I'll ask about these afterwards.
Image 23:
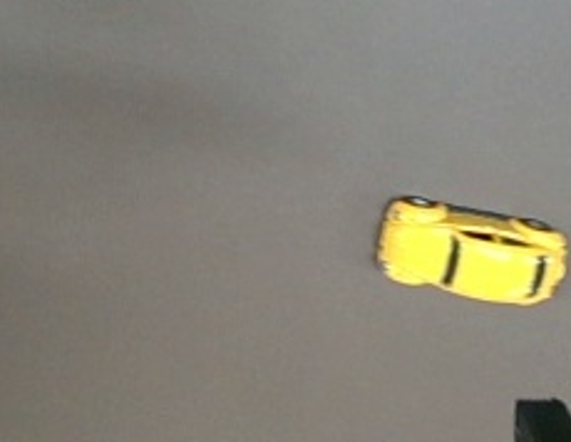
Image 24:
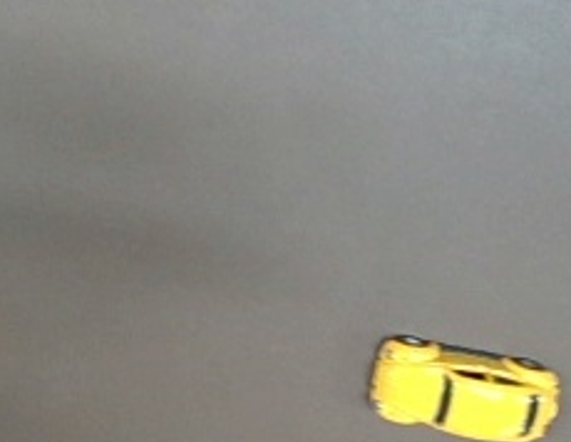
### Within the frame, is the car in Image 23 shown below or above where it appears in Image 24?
above

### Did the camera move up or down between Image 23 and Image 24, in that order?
up

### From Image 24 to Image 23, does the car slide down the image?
no

